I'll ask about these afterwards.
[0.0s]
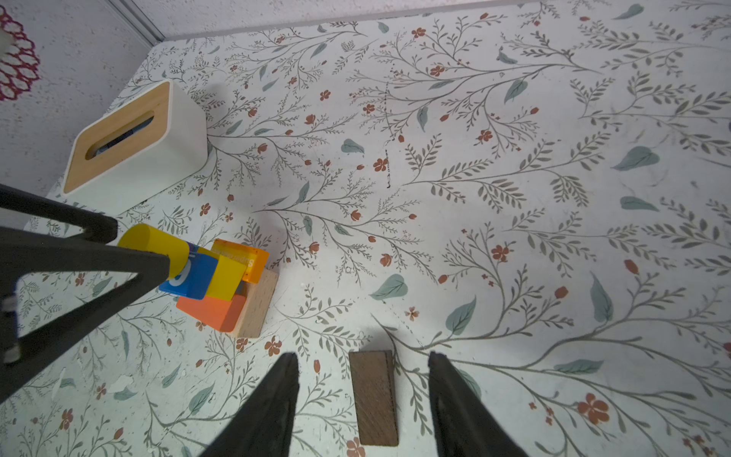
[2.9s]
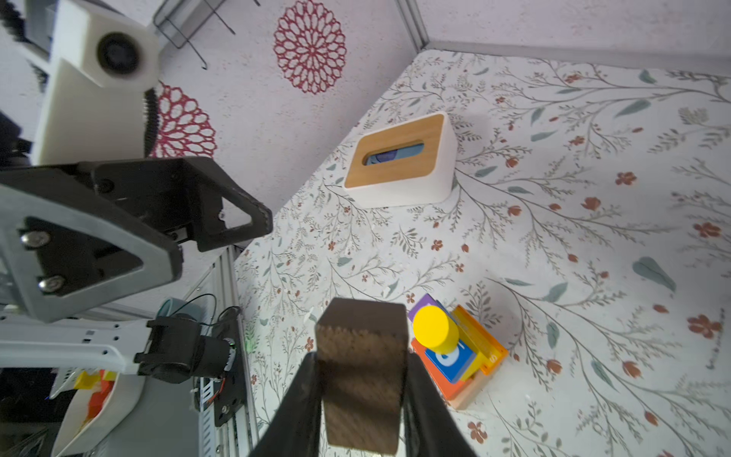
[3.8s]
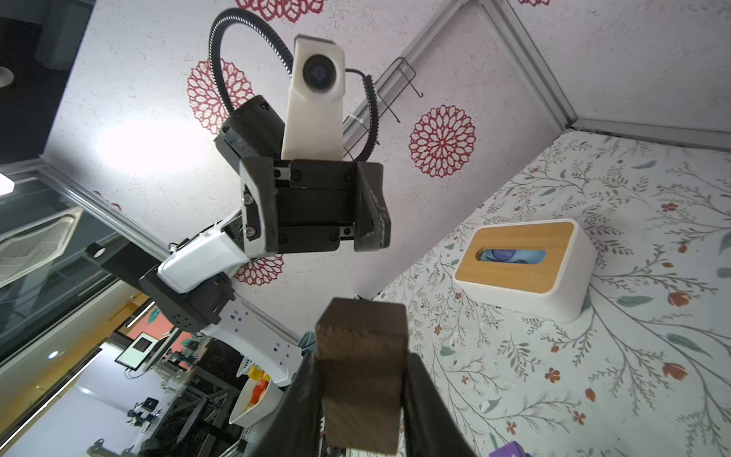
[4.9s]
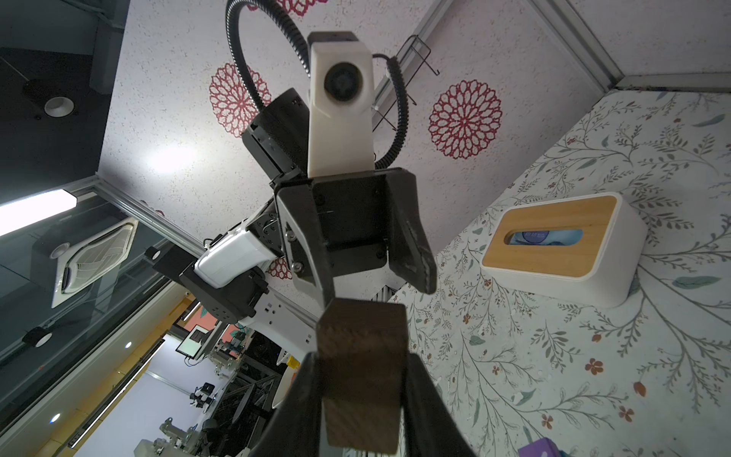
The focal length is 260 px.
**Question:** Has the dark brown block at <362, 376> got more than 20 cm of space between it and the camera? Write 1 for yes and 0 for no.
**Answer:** 0

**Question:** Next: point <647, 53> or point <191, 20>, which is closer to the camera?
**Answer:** Point <647, 53>.

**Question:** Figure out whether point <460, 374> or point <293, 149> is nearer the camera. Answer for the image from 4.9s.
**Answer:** Point <293, 149>.

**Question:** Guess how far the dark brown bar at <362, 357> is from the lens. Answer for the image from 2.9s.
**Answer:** 7.9 cm.

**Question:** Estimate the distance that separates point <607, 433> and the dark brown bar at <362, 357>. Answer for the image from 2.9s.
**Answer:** 26.1 cm.

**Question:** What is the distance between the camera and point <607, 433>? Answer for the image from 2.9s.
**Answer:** 20.4 cm.

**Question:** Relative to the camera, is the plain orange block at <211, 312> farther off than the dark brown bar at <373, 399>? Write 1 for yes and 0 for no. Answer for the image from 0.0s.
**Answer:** 1

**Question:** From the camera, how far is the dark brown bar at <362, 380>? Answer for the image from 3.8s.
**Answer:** 8.1 cm.

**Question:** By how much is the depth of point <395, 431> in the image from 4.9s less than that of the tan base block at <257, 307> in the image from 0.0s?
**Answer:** 15.7 cm.

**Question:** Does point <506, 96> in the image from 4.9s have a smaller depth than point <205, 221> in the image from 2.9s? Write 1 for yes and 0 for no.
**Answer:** 0

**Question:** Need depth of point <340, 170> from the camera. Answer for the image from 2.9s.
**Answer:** 59.0 cm.

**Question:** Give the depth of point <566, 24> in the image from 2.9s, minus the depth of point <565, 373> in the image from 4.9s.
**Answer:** 9.2 cm.

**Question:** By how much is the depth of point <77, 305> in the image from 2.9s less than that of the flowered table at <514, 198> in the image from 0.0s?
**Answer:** 11.0 cm.

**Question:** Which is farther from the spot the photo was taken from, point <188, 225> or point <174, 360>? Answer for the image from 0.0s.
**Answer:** Point <188, 225>.

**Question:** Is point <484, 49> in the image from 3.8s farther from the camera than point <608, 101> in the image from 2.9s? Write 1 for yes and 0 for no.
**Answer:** 1

